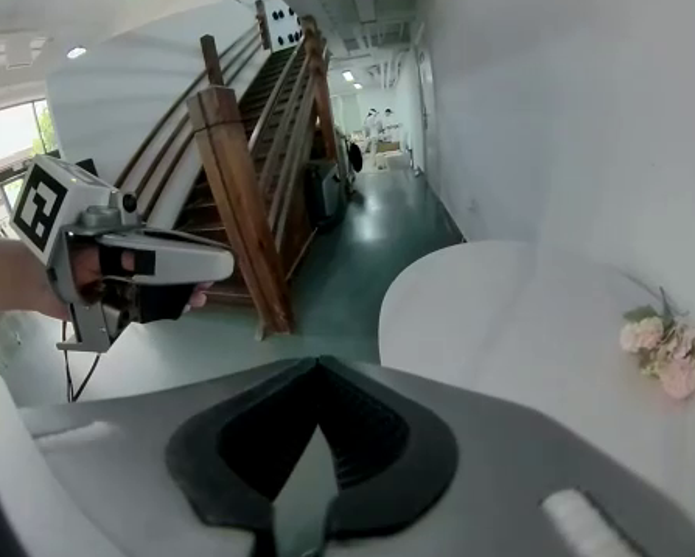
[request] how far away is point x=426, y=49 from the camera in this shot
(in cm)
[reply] 194.1 centimetres.
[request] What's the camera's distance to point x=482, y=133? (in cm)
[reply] 121.2 centimetres.
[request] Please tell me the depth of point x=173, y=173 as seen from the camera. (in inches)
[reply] 74.1 inches.
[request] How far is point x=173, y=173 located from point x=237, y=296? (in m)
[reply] 1.566 metres.
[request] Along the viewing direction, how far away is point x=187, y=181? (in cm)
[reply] 205.7 centimetres.
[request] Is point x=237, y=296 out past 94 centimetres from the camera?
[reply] Yes.
